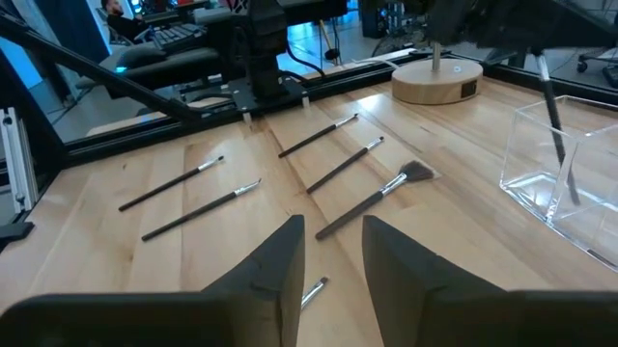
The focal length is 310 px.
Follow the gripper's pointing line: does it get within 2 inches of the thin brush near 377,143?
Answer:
no
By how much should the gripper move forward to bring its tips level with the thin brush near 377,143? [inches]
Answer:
11.7
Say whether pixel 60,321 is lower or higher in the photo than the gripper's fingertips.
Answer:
lower
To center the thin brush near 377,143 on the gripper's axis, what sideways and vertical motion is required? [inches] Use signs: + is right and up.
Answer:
(3.1, -1.9)
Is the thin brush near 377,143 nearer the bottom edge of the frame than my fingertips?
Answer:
no
